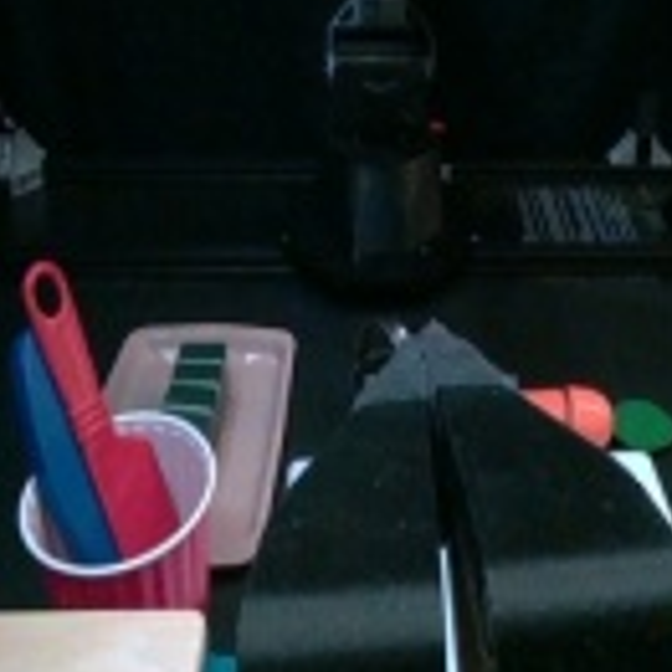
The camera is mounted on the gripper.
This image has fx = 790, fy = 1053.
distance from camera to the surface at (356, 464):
0.10 m
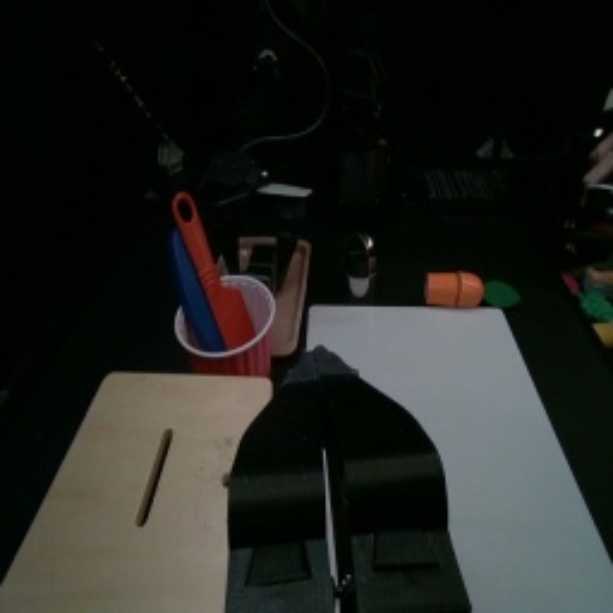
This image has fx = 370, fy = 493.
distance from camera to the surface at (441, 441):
0.36 m
